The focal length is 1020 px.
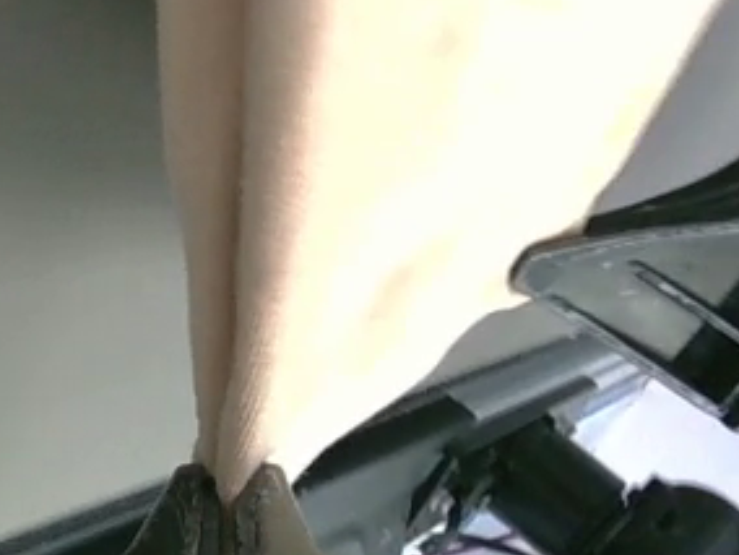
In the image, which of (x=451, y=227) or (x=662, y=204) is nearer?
(x=451, y=227)

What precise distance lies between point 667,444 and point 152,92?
2.512 feet

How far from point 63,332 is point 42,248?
0.028 metres

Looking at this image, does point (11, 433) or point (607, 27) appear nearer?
point (11, 433)

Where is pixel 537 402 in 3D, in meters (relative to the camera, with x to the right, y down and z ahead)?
(0.095, 0.073, 0.600)

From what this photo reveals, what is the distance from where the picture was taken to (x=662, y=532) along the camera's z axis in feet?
1.762

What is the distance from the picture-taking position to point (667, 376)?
0.334 meters

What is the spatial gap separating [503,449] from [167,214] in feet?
1.285

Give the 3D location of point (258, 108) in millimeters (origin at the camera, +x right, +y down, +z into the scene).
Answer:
(-16, -24, 146)

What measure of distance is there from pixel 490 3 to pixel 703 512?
387 mm

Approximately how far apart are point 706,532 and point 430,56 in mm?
394

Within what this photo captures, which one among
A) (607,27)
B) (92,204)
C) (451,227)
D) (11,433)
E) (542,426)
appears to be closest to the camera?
(92,204)

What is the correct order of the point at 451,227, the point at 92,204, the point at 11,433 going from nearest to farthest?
the point at 92,204
the point at 11,433
the point at 451,227

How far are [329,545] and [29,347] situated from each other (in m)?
0.271

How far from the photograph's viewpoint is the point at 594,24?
29.4 centimetres

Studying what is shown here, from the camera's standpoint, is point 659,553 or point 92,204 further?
point 659,553

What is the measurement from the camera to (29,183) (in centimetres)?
18.2

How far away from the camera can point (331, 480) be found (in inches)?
16.60

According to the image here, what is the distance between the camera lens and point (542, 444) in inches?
22.92

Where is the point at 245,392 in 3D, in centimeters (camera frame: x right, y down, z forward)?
(-1.6, 1.5, 13.4)

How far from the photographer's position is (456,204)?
266 millimetres

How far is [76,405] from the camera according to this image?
237 mm

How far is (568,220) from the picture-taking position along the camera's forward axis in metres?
0.327
